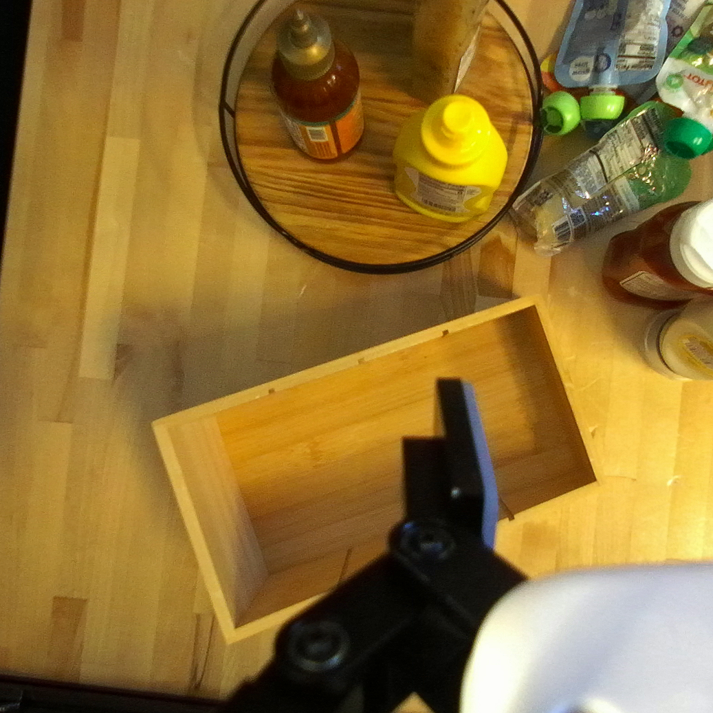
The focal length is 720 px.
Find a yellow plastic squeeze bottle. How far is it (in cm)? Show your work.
Pixel: (450, 152)
Edges: (397, 138), (502, 175)
Span in the image = √((502 − 397)² + (175 − 138)²) = 111 px
True span ≈ 6.8 cm
Distance = focal length × true span ÷ span in the image = 720 × 6.8 ÷ 111 = 44.1 cm
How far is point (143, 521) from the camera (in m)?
0.575
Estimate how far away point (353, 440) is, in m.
0.563
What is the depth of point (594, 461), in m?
0.504
